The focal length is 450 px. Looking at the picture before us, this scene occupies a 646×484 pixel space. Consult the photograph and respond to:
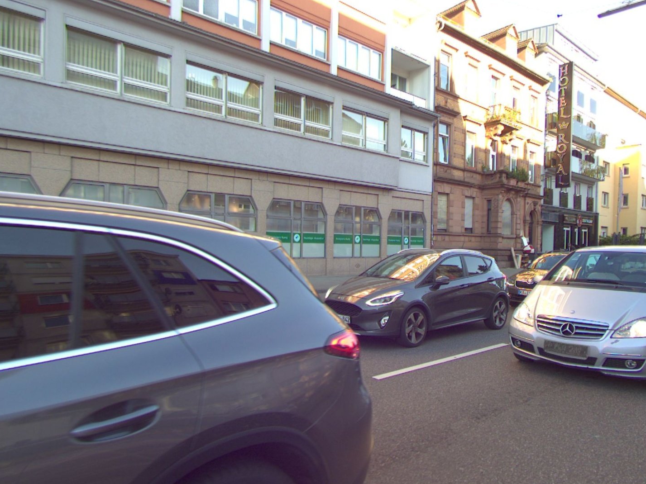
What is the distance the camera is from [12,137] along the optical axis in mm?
12427

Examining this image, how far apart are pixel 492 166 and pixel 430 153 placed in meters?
5.40

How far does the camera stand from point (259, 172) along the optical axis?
56.2ft

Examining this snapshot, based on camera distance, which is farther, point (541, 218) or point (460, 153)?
point (541, 218)

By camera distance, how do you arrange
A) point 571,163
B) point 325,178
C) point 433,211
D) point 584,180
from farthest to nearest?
point 584,180 > point 571,163 > point 433,211 > point 325,178

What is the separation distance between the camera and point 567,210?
34.2 m

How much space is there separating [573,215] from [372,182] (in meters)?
22.8

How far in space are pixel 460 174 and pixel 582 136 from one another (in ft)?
53.3

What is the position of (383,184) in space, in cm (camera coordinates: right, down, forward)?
(287, -261, 2094)

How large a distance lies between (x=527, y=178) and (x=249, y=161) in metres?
18.7

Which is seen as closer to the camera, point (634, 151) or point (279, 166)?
point (279, 166)

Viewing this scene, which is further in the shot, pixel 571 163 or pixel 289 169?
pixel 571 163

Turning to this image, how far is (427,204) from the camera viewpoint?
924 inches

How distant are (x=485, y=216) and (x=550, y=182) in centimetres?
1008

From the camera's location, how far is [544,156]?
32.1m

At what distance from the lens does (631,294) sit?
5020 millimetres

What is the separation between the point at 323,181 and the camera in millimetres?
19078

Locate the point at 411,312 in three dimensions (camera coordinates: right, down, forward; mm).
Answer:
(1358, 1028, 6749)

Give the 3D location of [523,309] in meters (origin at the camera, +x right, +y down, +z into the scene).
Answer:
(2.65, 0.86, 5.79)

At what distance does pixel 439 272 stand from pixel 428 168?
1610 cm

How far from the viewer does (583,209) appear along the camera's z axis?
36208 mm

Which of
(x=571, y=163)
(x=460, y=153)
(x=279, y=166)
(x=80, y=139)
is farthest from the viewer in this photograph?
(x=571, y=163)

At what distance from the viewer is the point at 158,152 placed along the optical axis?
572 inches
